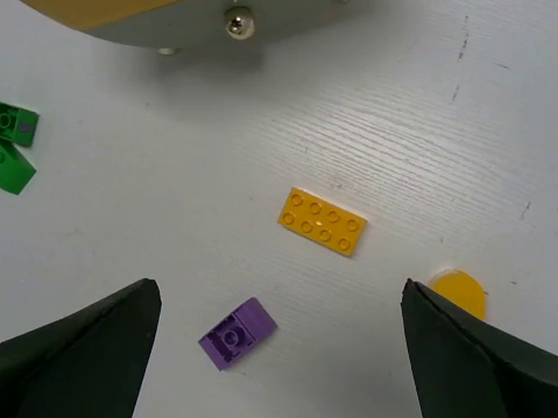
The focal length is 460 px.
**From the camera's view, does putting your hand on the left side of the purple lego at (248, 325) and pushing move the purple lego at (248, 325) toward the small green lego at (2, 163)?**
no

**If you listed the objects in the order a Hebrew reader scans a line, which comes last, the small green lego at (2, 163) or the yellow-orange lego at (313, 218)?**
the small green lego

